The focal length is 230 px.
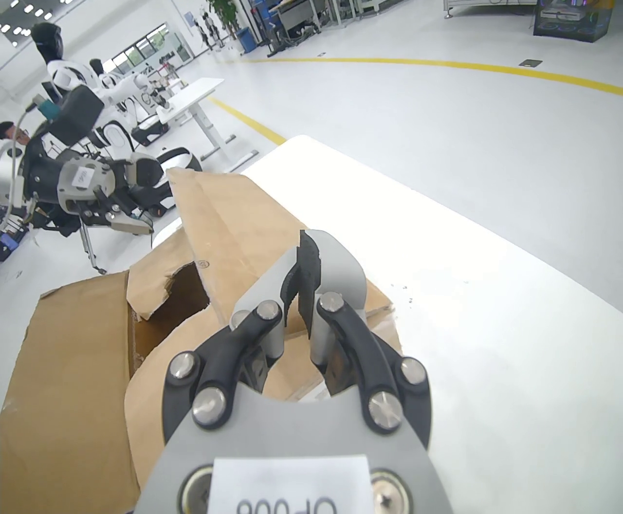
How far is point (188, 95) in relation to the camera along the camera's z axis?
1869mm

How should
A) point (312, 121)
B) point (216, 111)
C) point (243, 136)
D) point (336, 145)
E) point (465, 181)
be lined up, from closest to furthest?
point (465, 181), point (336, 145), point (312, 121), point (243, 136), point (216, 111)

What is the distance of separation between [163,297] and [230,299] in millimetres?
176

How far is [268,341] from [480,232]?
0.37 metres

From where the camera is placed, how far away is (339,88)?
2308 millimetres

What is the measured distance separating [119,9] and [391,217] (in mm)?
7709

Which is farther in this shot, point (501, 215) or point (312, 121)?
point (312, 121)

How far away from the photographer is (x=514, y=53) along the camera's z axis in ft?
5.08

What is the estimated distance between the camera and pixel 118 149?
6.131ft

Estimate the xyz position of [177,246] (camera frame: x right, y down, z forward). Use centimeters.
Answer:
(-17.2, -0.6, 33.0)

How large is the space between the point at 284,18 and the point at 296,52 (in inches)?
38.52

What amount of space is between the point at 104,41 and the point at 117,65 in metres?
0.53

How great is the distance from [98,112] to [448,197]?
129.1 centimetres

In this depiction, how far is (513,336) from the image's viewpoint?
244 millimetres

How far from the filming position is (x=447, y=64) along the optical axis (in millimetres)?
1804

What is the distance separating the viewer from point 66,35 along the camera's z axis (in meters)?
4.34

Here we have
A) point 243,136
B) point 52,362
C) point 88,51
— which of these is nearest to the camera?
point 52,362

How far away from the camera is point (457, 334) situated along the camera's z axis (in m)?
0.27

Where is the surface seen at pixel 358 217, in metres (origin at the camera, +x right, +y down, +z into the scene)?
(0.110, -0.062, 0.441)

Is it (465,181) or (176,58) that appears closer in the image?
(465,181)

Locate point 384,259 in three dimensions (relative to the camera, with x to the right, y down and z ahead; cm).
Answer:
(13.4, 1.5, 36.9)

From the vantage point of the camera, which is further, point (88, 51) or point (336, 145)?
point (88, 51)

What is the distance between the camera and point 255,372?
8.0 cm
